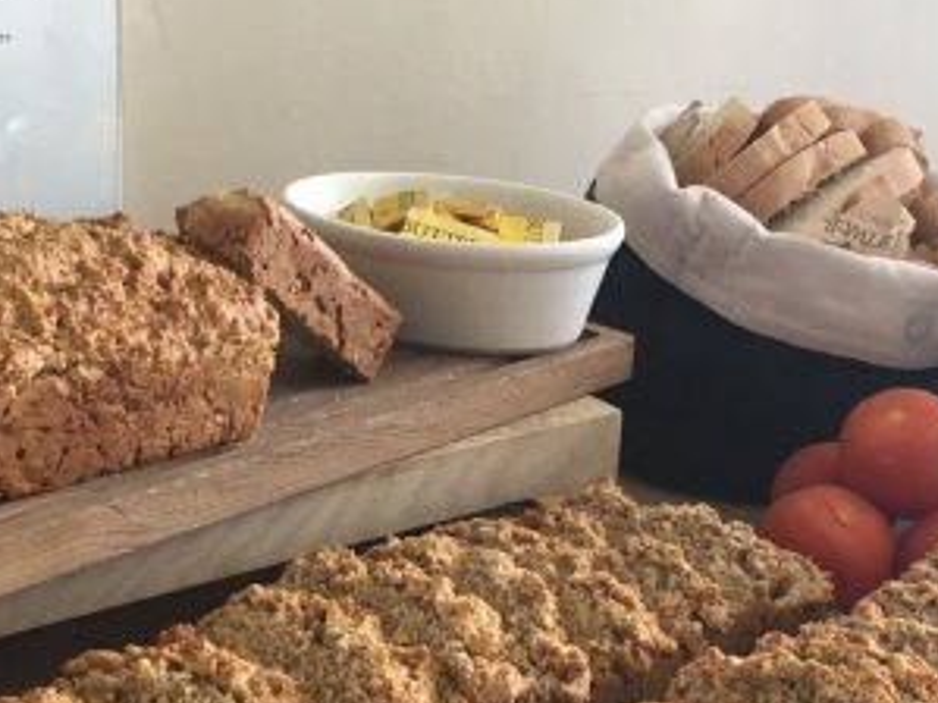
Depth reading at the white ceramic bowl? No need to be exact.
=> roughly 97 cm
